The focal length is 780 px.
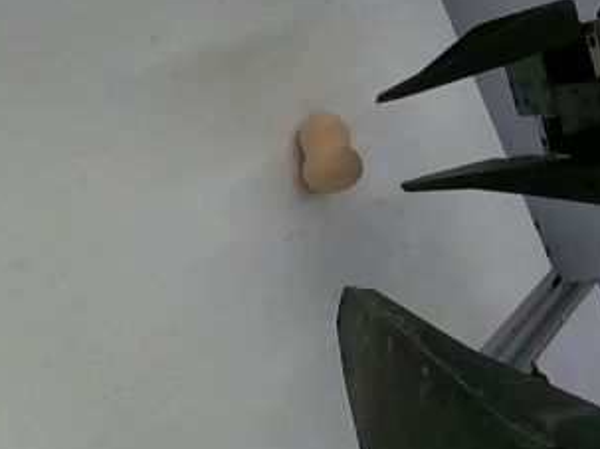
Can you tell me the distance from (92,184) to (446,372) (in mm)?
312

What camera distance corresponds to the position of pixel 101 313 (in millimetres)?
373

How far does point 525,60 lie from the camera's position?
1.505 ft

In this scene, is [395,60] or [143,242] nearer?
[143,242]

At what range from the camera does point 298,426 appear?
0.464 m

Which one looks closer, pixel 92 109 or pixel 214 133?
pixel 92 109

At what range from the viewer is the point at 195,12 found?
48.4 centimetres

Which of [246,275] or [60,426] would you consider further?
[246,275]

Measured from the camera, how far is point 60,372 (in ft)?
1.138

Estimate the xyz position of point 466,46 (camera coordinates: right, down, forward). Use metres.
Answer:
(0.089, -0.098, 0.448)

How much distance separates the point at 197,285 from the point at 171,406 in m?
0.069

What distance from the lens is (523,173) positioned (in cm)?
45.0

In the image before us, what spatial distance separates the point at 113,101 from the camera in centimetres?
41.4

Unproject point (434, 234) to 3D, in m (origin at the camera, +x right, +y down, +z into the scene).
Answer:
(0.103, 0.008, 0.644)

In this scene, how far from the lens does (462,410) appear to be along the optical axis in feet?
0.311

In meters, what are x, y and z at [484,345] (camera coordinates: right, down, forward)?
(0.144, 0.097, 0.661)

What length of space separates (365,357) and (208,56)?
37.7 cm

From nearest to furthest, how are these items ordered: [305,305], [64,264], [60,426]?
1. [60,426]
2. [64,264]
3. [305,305]

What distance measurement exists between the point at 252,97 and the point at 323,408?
20.1 cm

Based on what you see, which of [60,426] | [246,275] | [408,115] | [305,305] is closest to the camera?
[60,426]

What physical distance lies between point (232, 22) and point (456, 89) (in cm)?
29.3

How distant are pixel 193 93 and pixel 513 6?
45.6 centimetres

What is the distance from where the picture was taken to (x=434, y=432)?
0.341 ft
